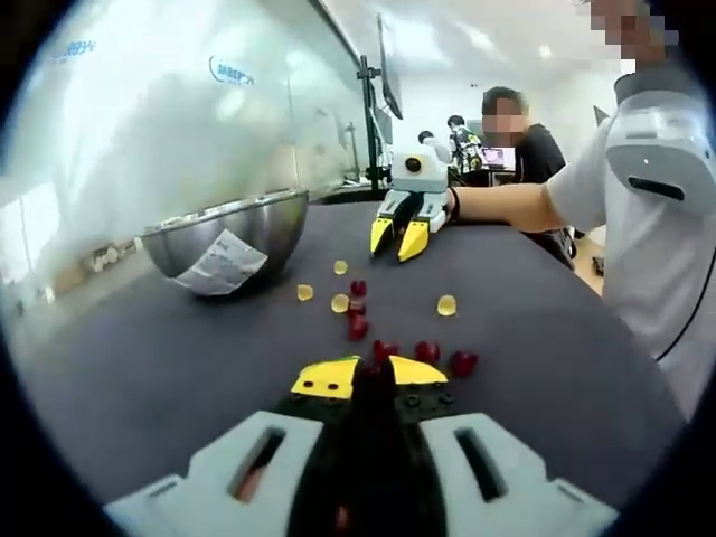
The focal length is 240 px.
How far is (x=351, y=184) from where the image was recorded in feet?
5.936

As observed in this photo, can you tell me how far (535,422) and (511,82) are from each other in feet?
14.464

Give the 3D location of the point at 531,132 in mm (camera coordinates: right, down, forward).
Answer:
(667, -504, 664)

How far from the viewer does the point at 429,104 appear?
311.2 cm

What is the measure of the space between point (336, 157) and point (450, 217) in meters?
1.660

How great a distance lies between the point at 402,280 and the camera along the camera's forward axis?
9.19 inches

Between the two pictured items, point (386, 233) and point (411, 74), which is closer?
point (386, 233)

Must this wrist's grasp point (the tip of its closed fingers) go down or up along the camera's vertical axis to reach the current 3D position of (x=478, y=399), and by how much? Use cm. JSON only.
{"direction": "down", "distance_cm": 2.2}

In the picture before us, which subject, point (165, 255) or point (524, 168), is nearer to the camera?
point (165, 255)

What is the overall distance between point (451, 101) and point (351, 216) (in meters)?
3.697

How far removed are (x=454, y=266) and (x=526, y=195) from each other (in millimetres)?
249

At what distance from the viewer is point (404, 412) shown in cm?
6.8

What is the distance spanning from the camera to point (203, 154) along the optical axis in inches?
20.66

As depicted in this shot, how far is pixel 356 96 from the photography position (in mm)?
2289

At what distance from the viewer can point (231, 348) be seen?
14.8 centimetres

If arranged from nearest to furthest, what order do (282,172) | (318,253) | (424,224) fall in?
1. (424,224)
2. (318,253)
3. (282,172)

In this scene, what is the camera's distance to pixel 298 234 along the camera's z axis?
0.236m

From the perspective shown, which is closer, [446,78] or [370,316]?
[370,316]

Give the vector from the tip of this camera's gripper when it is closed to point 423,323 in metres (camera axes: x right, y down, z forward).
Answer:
(0.046, -0.003, 0.041)

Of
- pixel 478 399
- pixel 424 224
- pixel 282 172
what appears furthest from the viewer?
pixel 282 172

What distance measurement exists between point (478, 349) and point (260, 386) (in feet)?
0.451

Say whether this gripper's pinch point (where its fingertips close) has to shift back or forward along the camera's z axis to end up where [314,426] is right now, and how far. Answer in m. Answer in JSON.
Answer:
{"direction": "back", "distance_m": 0.068}

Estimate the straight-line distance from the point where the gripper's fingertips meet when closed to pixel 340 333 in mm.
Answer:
42

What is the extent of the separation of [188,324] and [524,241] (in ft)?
1.469

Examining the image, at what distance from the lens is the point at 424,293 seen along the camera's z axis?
0.205 metres

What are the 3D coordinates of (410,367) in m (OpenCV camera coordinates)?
(0.021, 0.049, 0.098)

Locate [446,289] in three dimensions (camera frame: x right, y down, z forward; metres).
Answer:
(0.076, 0.028, 0.207)
